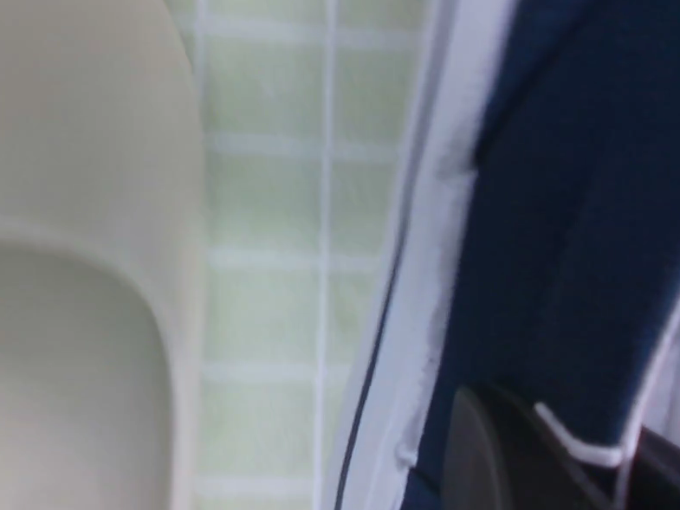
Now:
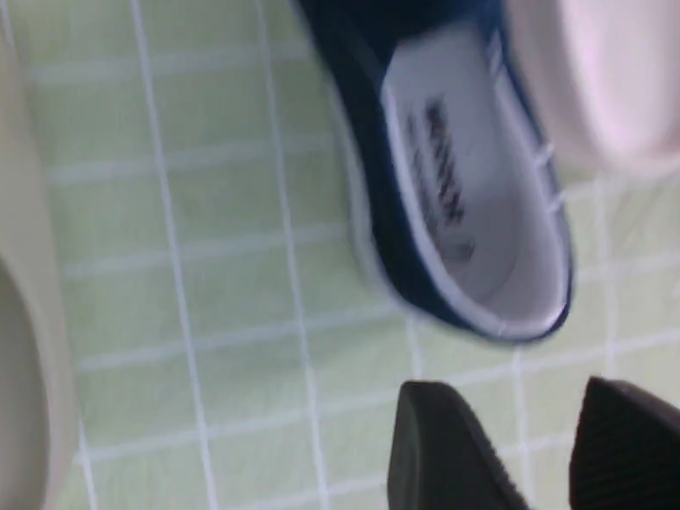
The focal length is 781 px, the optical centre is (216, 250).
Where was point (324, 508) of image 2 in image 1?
out of view
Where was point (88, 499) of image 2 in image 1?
out of view
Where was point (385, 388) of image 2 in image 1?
out of view
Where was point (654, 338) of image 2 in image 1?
out of view
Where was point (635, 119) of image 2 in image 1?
out of view
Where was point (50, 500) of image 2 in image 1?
out of view
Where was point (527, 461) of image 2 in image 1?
out of view
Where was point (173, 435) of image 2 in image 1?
out of view
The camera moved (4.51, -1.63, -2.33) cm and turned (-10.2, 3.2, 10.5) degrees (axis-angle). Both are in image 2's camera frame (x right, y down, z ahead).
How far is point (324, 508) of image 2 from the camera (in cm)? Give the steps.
In image 1: out of view, so can't triangulate
Depth by eye: about 34.1 cm
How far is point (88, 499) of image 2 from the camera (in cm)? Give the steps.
In image 1: out of view, so can't triangulate
Depth by eye: about 31.4 cm
